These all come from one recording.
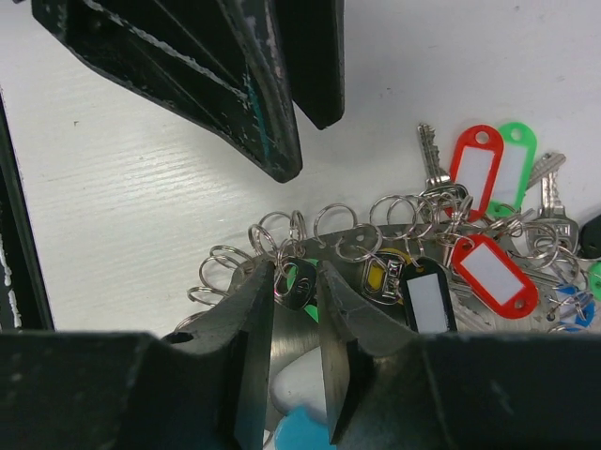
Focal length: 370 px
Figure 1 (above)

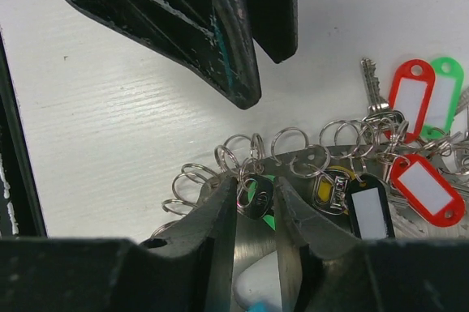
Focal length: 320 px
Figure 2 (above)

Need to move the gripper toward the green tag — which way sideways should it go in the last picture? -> right
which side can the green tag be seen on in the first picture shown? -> right
